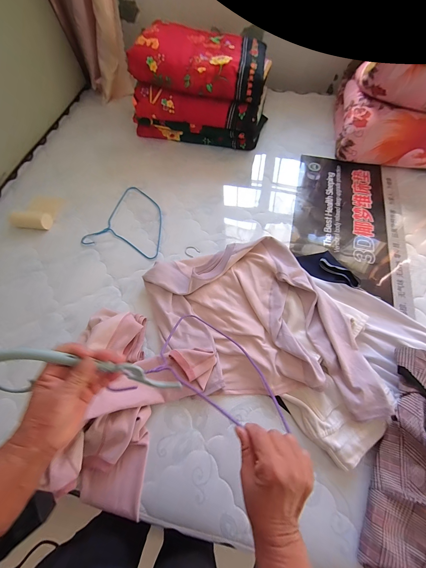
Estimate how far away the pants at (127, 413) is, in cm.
58.3
